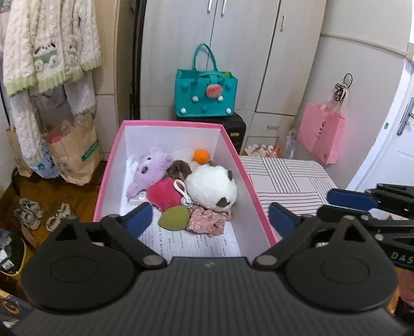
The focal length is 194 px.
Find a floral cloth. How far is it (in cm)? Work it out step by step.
Position in the image: (207, 220)
Opposite edges: (205, 234), (212, 209)
Span in pixels = √((212 − 205)² + (234 − 209)²) = 26 px
Real span ≈ 4.1 cm
Depth = focal length × real span / span in pixels = 194 × 4.1 / 26 = 30.6 cm
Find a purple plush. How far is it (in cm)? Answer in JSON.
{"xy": [148, 168], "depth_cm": 31.2}
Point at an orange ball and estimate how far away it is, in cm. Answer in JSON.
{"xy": [201, 156], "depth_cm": 40.4}
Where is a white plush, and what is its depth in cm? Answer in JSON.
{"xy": [211, 187], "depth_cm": 29.0}
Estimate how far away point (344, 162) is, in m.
0.84
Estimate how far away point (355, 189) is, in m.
0.82
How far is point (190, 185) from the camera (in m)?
0.31
